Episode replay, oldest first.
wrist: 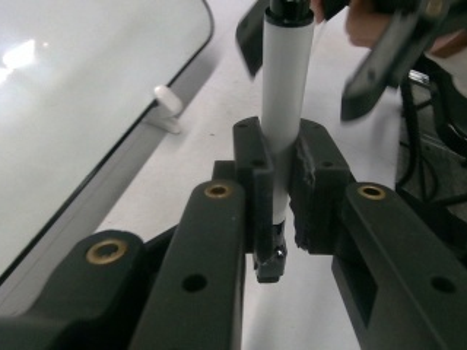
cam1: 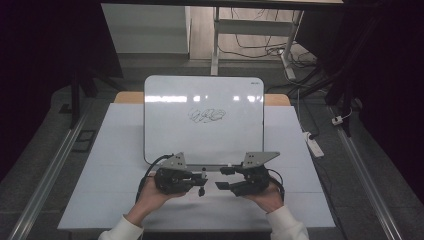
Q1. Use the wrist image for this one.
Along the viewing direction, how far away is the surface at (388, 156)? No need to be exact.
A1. around 0.28 m

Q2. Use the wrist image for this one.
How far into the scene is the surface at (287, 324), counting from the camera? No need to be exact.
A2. around 0.18 m

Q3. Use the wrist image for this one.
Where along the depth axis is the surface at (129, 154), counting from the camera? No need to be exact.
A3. around 0.24 m

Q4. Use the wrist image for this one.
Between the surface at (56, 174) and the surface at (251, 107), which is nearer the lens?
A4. the surface at (56, 174)

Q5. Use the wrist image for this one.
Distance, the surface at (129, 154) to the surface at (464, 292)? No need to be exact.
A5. around 0.22 m

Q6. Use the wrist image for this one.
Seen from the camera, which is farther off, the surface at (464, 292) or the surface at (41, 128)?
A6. the surface at (41, 128)

